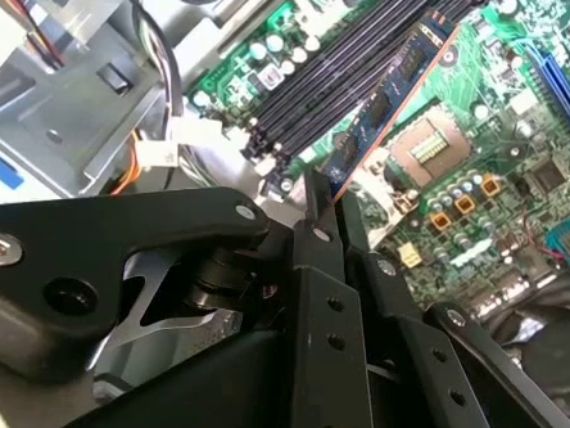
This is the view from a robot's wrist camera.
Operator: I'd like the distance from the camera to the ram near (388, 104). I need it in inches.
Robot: 6.4
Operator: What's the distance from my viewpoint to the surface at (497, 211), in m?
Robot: 0.324
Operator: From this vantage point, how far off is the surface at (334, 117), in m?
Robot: 0.289
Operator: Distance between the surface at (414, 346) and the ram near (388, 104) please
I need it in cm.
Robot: 9.4
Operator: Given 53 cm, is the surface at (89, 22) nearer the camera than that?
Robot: Yes
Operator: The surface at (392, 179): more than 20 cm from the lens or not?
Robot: Yes
